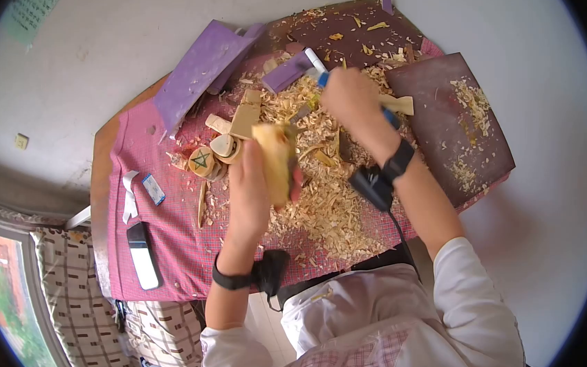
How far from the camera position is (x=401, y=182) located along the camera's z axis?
246 mm

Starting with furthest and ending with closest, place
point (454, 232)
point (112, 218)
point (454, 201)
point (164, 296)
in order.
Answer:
point (112, 218), point (164, 296), point (454, 201), point (454, 232)

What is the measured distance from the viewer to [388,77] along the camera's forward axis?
0.325 meters

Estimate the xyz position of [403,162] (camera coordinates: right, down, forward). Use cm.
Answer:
(13.9, -2.5, 24.0)

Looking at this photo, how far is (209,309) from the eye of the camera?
0.260m

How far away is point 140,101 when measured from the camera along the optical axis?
48.5cm

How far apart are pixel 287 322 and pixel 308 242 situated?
0.283m

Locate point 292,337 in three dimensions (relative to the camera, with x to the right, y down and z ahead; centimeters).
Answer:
(0.0, 39.4, 44.1)

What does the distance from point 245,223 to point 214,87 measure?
0.997ft

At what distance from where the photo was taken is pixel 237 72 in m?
0.415

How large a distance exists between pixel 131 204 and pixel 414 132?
2.018 feet

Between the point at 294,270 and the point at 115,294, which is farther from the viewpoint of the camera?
the point at 115,294

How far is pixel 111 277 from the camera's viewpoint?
1.246ft

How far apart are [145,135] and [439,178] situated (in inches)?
25.93

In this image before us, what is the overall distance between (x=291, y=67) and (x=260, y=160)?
0.811 feet

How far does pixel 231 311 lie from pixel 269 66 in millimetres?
449

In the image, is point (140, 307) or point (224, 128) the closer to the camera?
point (224, 128)

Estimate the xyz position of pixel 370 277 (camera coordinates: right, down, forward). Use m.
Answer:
(0.168, 0.207, 0.411)

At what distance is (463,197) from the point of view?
28.3 centimetres

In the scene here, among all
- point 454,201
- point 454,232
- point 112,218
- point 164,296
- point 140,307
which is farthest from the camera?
point 140,307

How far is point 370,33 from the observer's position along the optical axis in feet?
1.214

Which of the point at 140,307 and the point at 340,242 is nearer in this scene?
the point at 340,242

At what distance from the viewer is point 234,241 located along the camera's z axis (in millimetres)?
212
